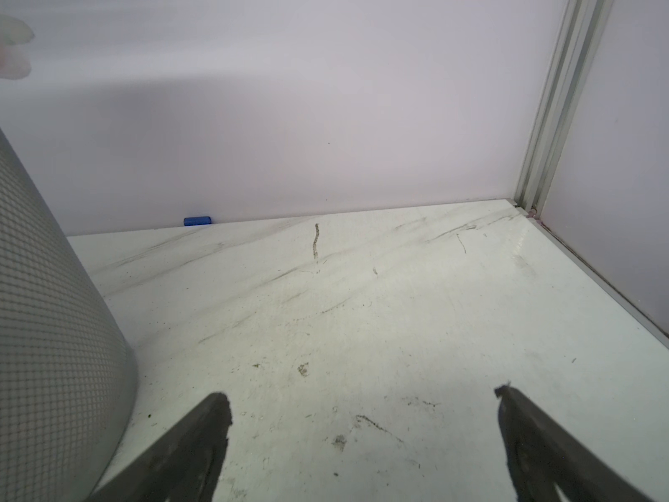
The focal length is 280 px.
Query: Move the end effector until it points at the bin at (28, 304) — how far in each direction, sideways and vertical?
Result: 5.6 in left, 0.4 in up
Query: How far is the loose blue cap at (196, 221) from the end of the gripper fingers?
Result: 16.1 in
Query: In the approach direction, what's the distance between the fingertips and the bin at (28, 304)?
Result: 1.5 in
